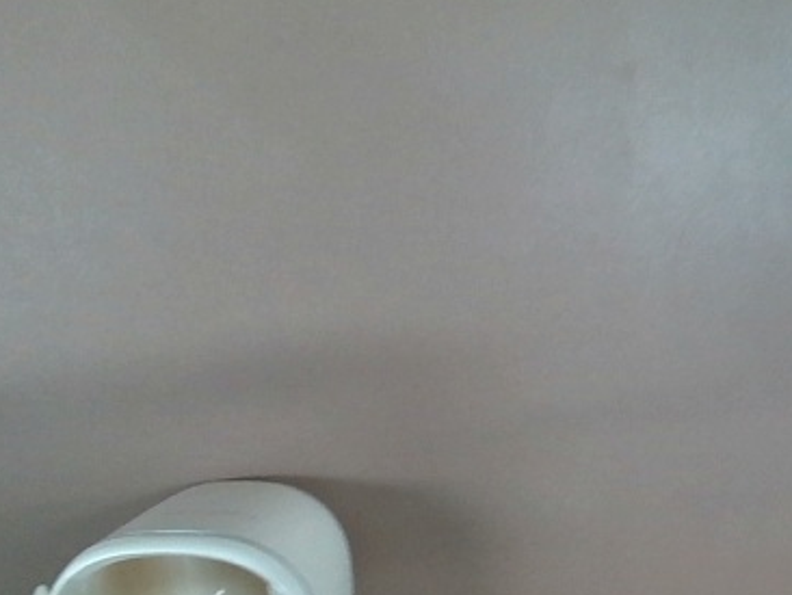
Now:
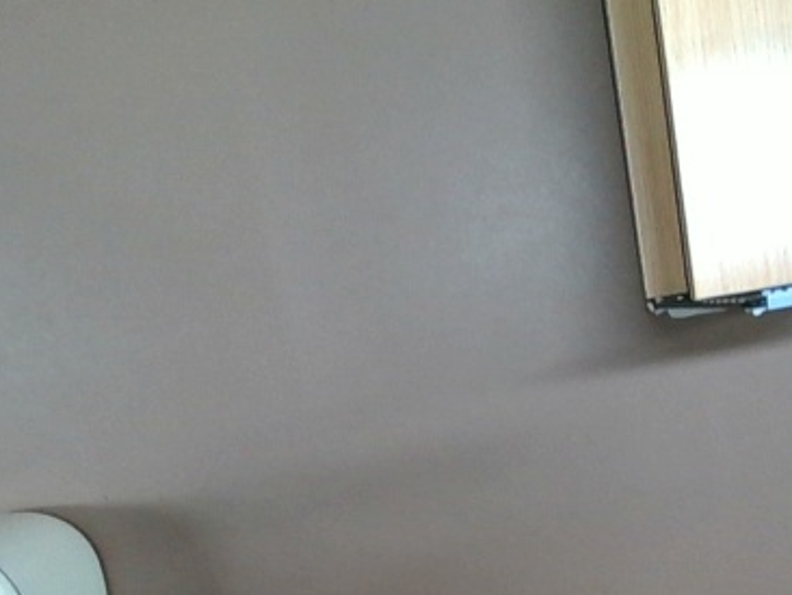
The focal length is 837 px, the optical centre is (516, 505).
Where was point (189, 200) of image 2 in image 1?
[538, 99]
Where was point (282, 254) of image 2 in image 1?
[645, 185]
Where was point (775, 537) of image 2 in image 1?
out of view
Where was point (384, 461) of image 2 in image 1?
[719, 462]
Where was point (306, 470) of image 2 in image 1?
[621, 463]
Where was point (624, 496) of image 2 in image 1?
out of view
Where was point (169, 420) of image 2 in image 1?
[462, 383]
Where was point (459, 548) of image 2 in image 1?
[787, 576]
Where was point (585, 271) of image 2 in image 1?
out of view
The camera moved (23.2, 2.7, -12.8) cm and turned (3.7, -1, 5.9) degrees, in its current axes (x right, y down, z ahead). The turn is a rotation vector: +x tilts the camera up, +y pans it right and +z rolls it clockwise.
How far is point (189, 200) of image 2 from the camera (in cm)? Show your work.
Same point in image 1: (538, 99)
Lens distortion: small
With the camera's turn undone = (538, 99) rotated by (-3.7, 1, -5.9) degrees = (514, 163)
Shift in x = 514 - 189 = 325 px
Pixels from centre = 514 - 516 = -2 px
Depth = (focal length * move right - pixels from centre * move ahead) / shift = (837 * 23.2 - (-2) * (-12.8)) / 325 = (19418.4 - 25.6) / 325 = 19392.8 / 325 = 59.7 cm
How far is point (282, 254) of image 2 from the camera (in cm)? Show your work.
Same point in image 1: (645, 185)
Lens distortion: small
With the camera's turn undone = (645, 185) rotated by (-3.7, 1, -5.9) degrees = (627, 233)
Shift in x = 627 - 282 = 345 px
Pixels from centre = 627 - 516 = 111 px
Depth = (focal length * move right - pixels from centre * move ahead) / shift = (837 * 23.2 - 111 * (-12.8)) / 345 = (19418.4 - (-1420.8)) / 345 = 20839.2 / 345 = 60.4 cm
